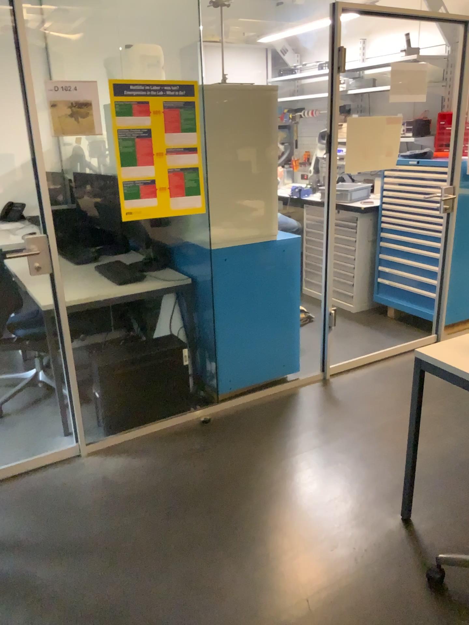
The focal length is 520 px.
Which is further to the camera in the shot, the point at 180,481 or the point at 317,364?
the point at 317,364

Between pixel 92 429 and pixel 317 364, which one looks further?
pixel 317 364

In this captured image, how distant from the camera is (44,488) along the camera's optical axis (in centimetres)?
235

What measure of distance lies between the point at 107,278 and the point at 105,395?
2.26 feet

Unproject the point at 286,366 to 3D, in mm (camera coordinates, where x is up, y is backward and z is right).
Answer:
(-369, -3184, 319)

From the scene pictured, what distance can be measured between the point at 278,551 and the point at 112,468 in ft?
3.00

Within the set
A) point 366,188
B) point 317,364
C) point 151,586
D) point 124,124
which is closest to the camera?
point 151,586

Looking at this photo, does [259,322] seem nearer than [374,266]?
Yes

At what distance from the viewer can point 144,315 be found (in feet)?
13.3

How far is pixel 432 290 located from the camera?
3.82 metres

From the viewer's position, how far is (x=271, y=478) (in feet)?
7.72

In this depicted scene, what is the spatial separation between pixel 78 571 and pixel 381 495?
1243 millimetres

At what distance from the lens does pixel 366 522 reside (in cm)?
207

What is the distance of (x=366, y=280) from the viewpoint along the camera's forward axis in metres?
4.38

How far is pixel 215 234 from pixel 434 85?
2588mm

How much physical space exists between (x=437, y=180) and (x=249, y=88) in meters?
1.75

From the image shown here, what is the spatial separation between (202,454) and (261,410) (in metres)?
0.51

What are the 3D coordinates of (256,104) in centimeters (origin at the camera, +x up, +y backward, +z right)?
(100, -261, 12)

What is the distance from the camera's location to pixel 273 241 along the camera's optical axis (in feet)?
9.57

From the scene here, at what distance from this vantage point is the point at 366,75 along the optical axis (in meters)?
4.37

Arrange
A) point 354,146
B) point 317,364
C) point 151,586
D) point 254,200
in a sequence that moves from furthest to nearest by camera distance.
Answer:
point 317,364, point 354,146, point 254,200, point 151,586

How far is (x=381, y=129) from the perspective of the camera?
3064mm

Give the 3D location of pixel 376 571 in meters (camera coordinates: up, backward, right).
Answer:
(-0.94, -1.84, 0.50)
